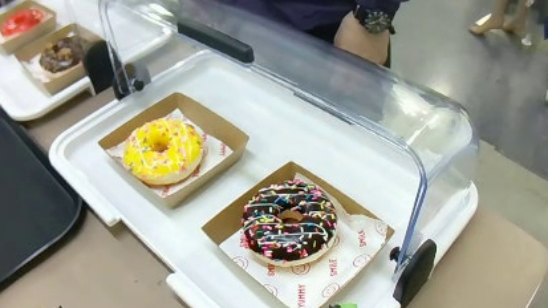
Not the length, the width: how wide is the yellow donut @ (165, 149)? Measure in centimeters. 9.2 cm.
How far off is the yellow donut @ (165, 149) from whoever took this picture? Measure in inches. 22.3 in.
